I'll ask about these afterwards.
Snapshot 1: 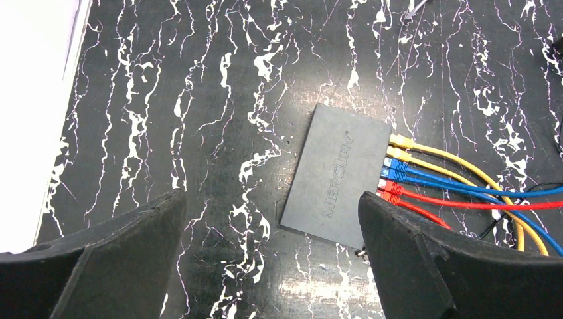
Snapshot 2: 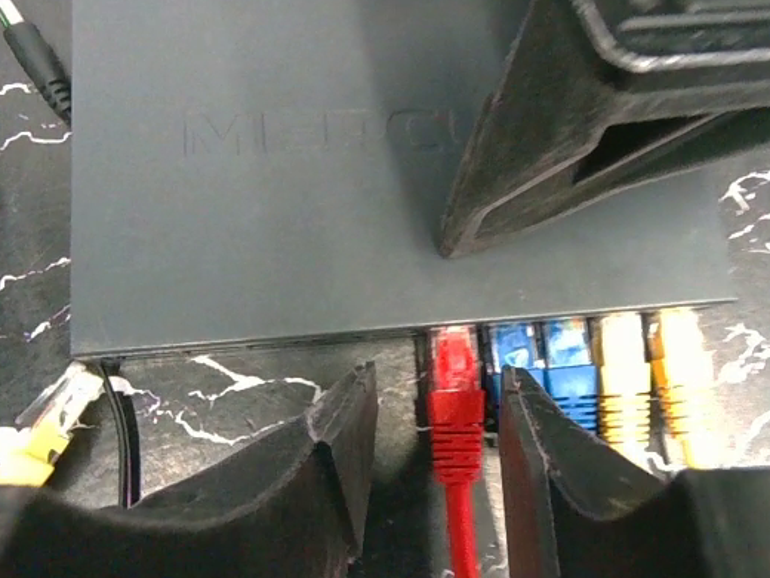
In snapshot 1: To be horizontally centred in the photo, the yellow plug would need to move left.
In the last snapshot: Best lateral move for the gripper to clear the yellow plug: left.
